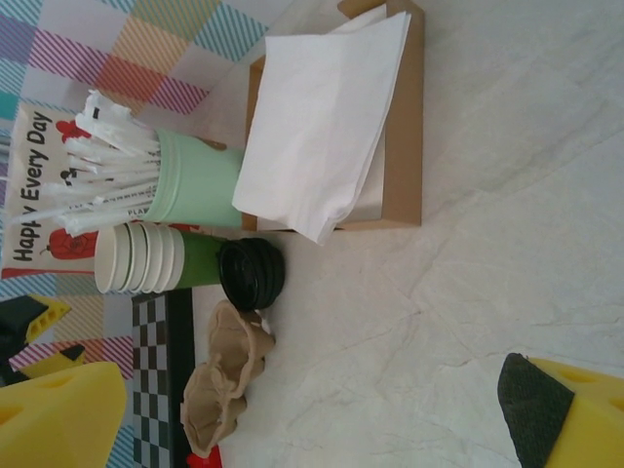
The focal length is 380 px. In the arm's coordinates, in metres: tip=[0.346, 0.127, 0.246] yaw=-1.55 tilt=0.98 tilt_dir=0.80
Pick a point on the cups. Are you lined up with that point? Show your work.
Cups: pixel (156, 258)
Spot straight below the gripper: (572, 327)
Error right in the image: about -0.387 m
Error up in the image: about 0.071 m
Image right, in the arm's axes = (cos(yaw), sin(yaw)) = (cos(-1.55), sin(-1.55)) = (0.021, -1.000)
Image up, in the arm's axes = (-sin(yaw), cos(yaw)) = (1.000, 0.021)
Move = error right * image right + error up * image up = -0.387 * (0.021, -1.000) + 0.071 * (1.000, 0.021) = (0.063, 0.388) m
Target = tip + move = (0.346, 0.127) + (0.063, 0.388) = (0.409, 0.515) m
Distance to move = sqrt(0.063^2 + 0.388^2) = 0.393 m
Lined up (within 0.02 m)? 0.393 >= 0.02, so no
